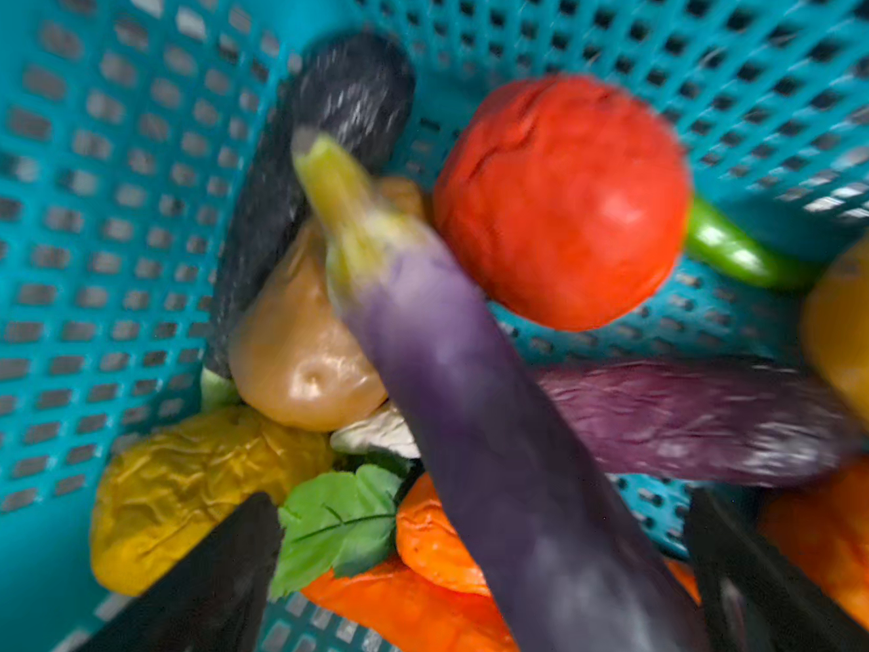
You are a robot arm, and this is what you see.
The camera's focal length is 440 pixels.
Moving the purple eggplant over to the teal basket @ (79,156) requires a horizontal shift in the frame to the left.
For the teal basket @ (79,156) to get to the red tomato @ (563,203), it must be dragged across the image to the right.
